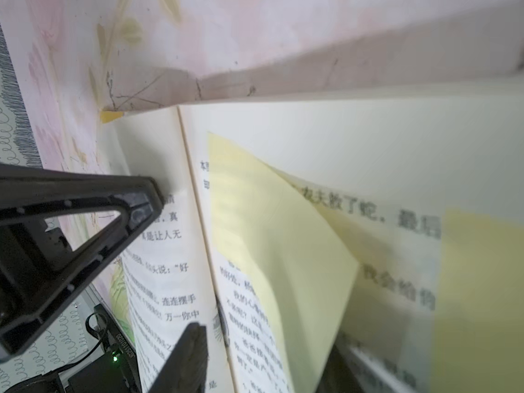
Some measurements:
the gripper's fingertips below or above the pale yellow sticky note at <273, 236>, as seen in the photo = below
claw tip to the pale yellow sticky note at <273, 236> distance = 3 centimeters
